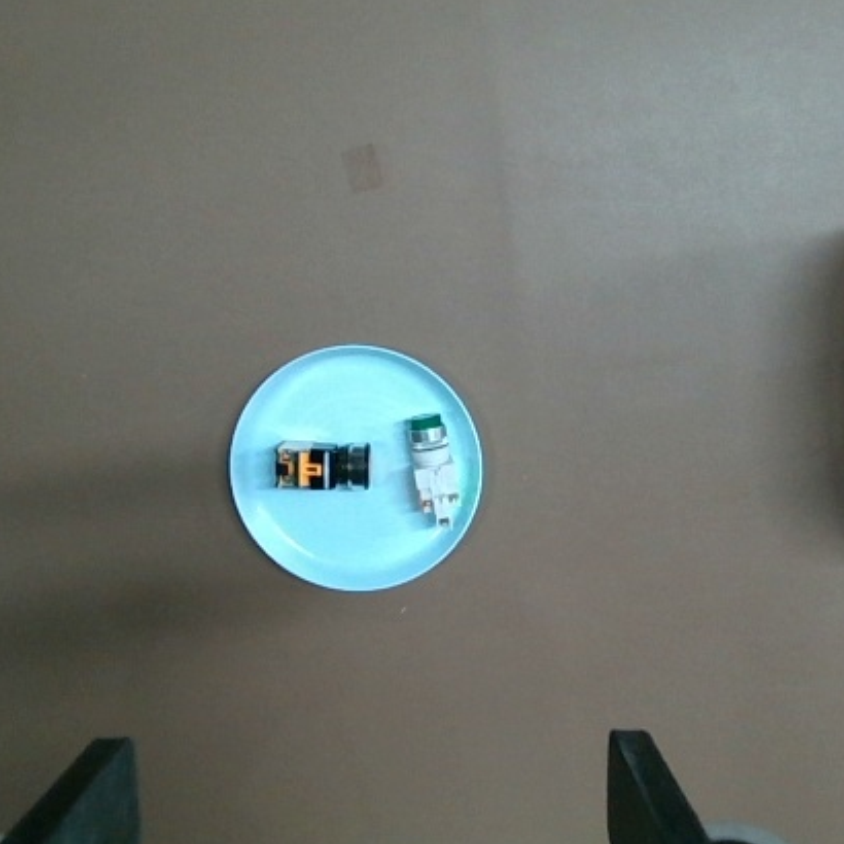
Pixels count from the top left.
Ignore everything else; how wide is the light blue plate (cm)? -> 18.4 cm.
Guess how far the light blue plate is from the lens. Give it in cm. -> 58.7 cm.
